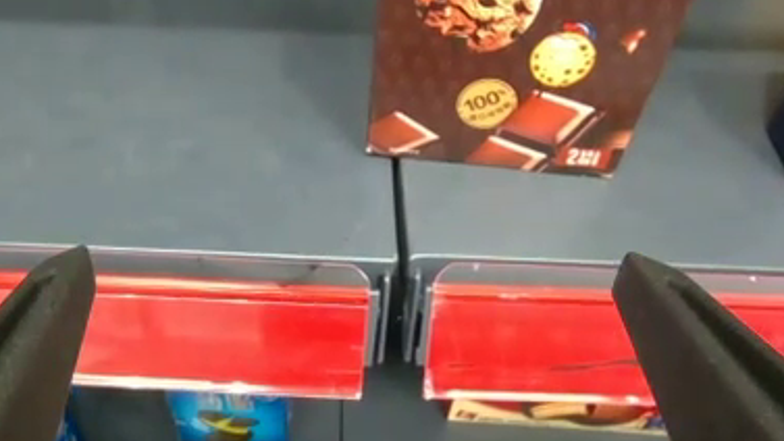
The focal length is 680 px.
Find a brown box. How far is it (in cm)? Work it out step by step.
Pixel: (533, 5)
Opposite edges: (377, 29), (668, 47)
Size in pixels = sqrt((668 - 377)^2 + (47 - 29)^2) = 292 px
Actual size: about 8.7 cm
Distance from the camera = focal length * actual size / size in pixels = 680 * 8.7 / 292 = 20.3 cm
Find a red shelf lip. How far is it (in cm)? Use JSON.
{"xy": [186, 333], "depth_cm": 22.4}
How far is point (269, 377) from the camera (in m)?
0.231
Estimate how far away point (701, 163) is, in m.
0.246
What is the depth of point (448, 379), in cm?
22.5
